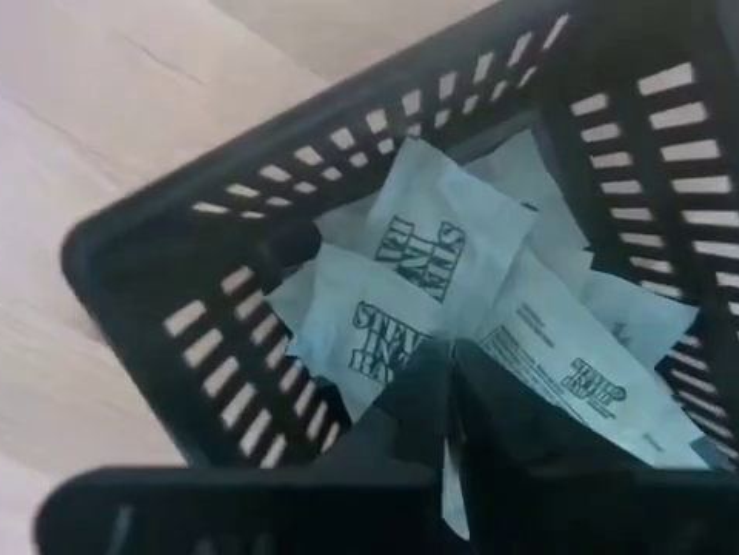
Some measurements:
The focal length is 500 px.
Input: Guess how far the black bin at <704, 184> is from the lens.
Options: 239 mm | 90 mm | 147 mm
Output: 90 mm
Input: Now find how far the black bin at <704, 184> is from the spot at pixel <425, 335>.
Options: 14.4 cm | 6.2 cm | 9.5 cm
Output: 6.2 cm
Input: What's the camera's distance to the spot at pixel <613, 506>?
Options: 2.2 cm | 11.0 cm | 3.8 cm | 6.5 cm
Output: 3.8 cm
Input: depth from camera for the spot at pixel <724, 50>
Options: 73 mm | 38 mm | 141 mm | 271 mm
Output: 73 mm
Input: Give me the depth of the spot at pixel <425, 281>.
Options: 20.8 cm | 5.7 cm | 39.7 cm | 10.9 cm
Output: 10.9 cm
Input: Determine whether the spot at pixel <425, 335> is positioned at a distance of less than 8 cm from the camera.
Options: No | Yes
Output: No
